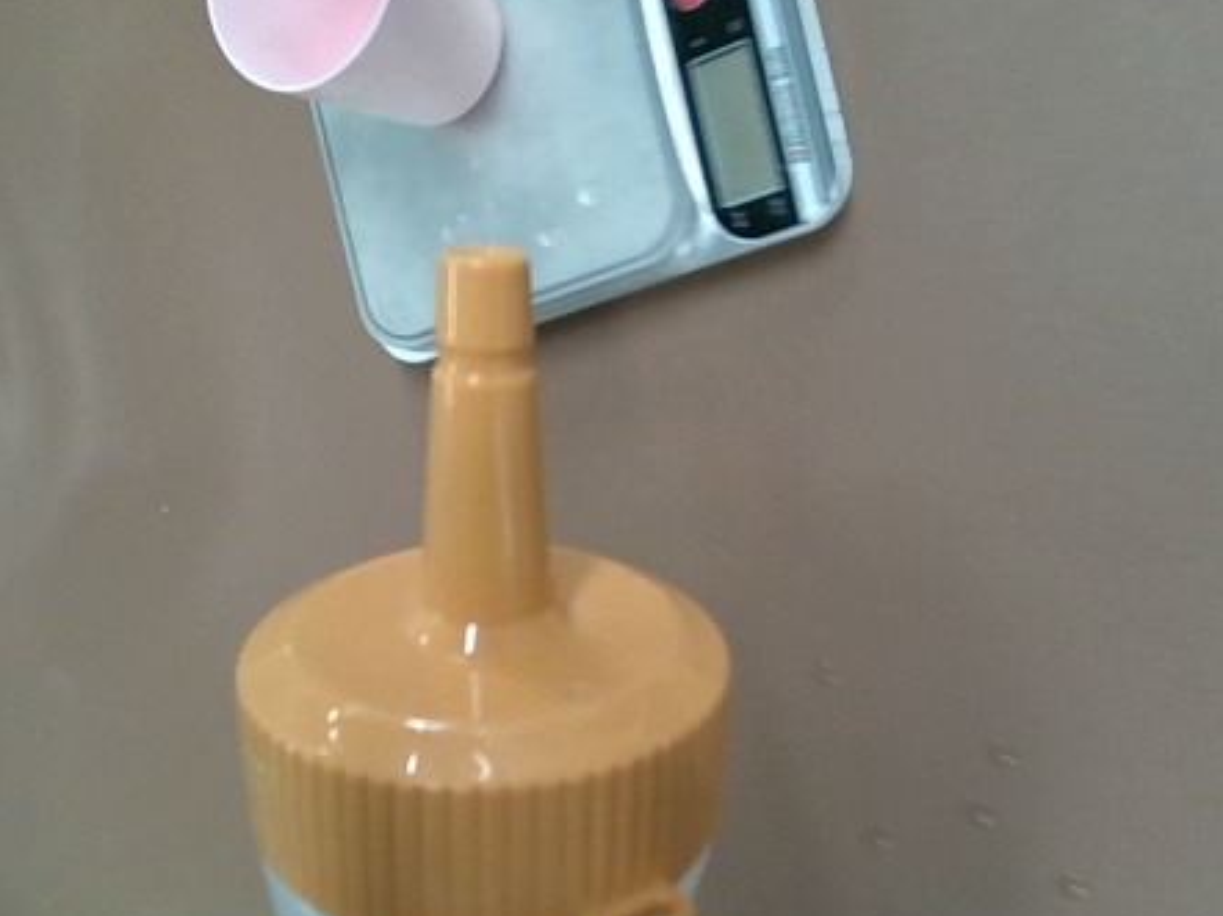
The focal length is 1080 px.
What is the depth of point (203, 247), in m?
0.517
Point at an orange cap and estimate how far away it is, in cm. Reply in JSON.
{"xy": [485, 715], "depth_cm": 9.1}
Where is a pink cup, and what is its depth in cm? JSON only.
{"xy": [341, 1], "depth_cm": 36.1}
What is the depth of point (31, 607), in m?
0.603
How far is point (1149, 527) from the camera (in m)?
0.366
